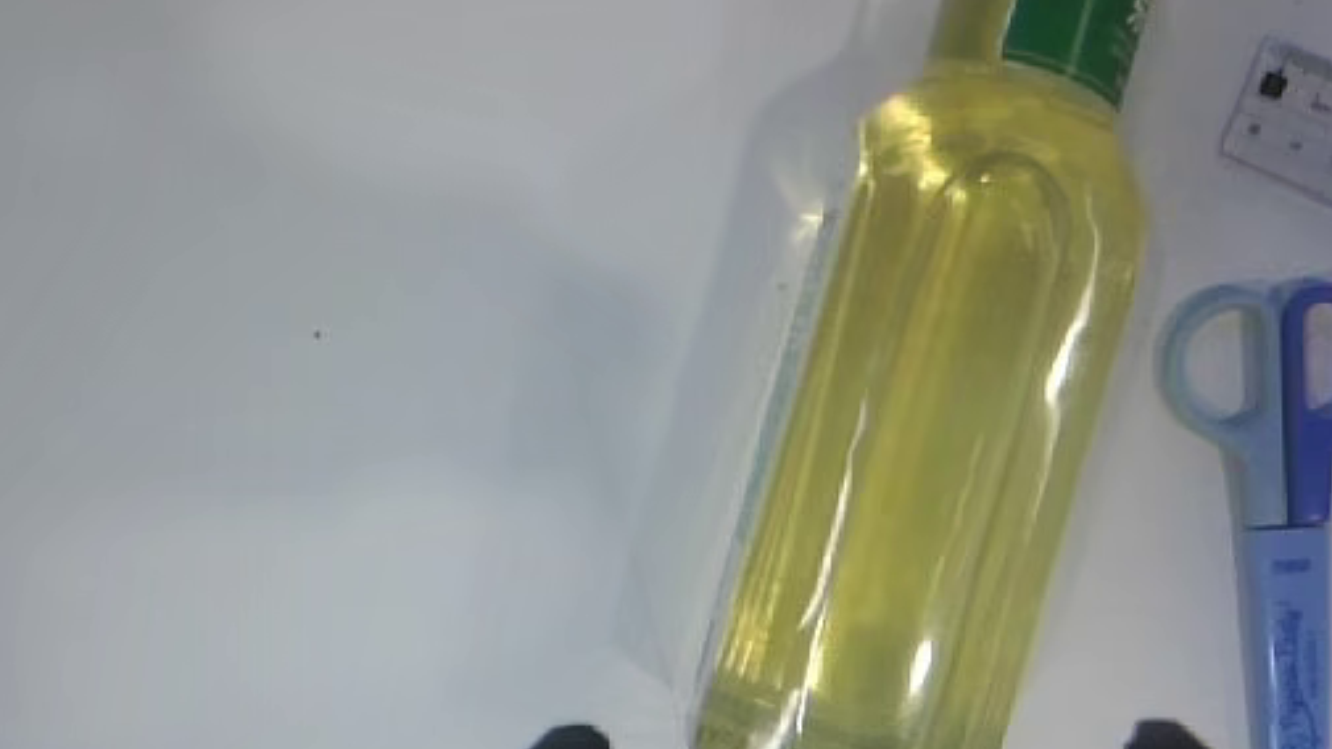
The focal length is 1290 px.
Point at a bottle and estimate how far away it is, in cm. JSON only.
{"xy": [871, 644], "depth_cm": 23.9}
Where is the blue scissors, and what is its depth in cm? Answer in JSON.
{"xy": [1280, 441], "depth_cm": 29.6}
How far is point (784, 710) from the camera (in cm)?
23.7
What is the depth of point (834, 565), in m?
0.238
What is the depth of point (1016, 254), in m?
0.239
